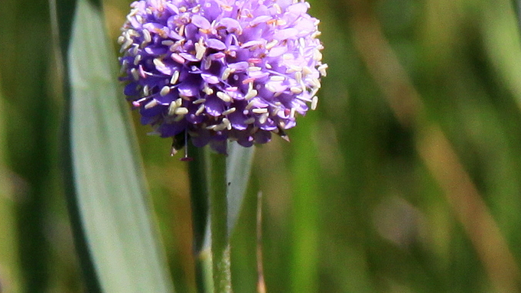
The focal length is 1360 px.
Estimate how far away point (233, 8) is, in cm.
16.2
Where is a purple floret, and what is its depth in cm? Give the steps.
Location: (221, 51)
Endpoints: (118, 40), (320, 59)
Size in pixels = √((320 - 118)² + (59 - 40)²) = 203 px
True size ≈ 2.4 cm
Distance = focal length · true size / size in pixels = 1360 · 2.4 / 203 = 16.1 cm
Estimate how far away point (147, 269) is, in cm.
17.7
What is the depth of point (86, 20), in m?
0.178
